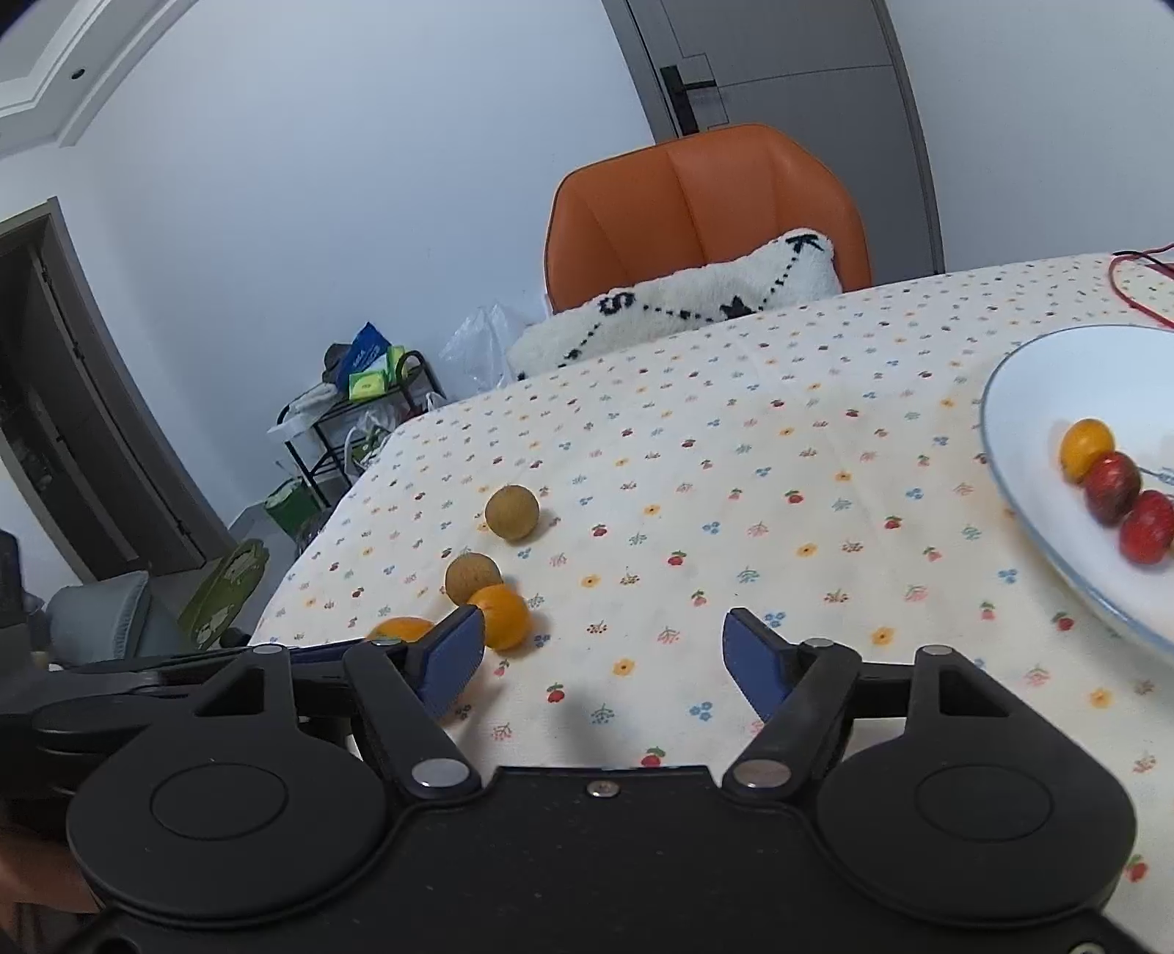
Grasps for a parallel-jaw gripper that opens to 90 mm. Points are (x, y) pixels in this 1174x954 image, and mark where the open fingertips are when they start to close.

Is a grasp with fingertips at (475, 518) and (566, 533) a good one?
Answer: Yes

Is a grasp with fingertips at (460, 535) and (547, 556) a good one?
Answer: No

